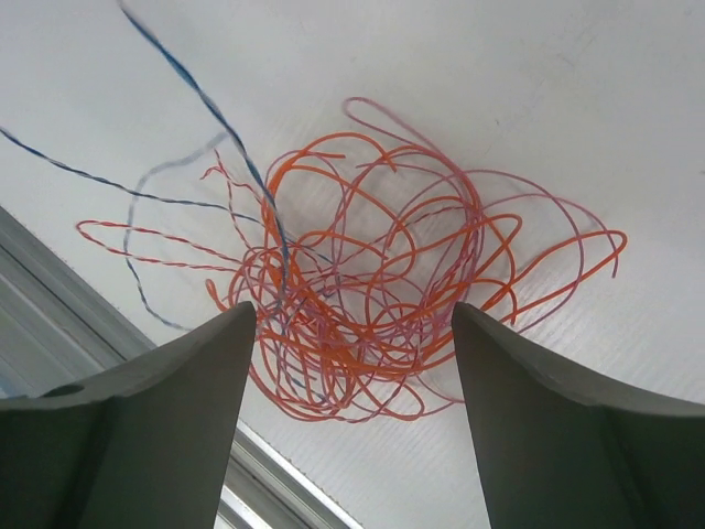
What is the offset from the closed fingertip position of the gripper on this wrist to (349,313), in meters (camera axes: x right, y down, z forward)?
(-0.003, 0.013, 0.097)

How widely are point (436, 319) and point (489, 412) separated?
0.411ft

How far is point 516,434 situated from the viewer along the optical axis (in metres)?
0.094

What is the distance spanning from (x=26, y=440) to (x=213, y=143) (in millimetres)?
234

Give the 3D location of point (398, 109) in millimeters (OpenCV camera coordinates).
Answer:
(23, -83, 238)

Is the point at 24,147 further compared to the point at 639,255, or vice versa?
the point at 24,147

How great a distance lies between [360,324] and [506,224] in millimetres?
96

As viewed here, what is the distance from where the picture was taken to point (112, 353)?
0.916 ft

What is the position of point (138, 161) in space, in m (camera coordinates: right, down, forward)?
(-0.138, -0.062, 0.269)

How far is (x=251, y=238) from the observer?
0.841 ft

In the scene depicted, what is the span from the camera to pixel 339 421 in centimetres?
25.1

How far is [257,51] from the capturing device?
252mm

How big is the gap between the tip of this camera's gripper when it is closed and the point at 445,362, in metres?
0.108

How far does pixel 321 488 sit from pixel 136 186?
219 mm

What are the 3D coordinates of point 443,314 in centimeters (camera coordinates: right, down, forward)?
(4.7, 3.0, 23.6)

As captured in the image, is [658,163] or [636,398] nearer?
[636,398]

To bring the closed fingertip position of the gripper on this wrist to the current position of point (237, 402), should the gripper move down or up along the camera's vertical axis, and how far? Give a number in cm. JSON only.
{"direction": "down", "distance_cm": 2.6}

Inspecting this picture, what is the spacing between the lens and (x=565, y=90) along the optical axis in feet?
0.732

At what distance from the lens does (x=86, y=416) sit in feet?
0.190

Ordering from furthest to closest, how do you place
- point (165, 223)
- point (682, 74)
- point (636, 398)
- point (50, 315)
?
point (50, 315) > point (165, 223) > point (682, 74) > point (636, 398)

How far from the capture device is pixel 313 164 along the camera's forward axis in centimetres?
24.8

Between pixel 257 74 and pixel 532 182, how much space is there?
0.549ft

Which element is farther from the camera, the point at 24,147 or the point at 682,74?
the point at 24,147

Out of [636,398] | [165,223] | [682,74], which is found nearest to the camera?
[636,398]

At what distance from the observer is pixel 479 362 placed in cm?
12.1

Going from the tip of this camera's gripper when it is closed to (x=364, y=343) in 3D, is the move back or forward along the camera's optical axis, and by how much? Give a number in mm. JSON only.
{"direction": "forward", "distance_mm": 96}

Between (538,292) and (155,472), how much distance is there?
20.2cm
